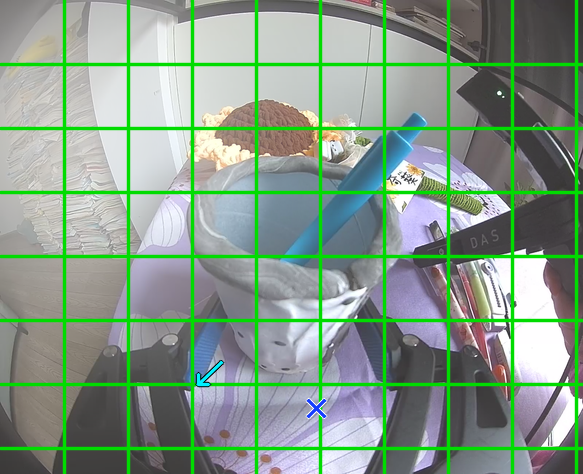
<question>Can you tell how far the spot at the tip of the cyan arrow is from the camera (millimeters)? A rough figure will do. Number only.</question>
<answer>103</answer>
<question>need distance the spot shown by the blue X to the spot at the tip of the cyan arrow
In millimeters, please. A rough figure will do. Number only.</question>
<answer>70</answer>
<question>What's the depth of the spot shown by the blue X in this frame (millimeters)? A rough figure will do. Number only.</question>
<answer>99</answer>
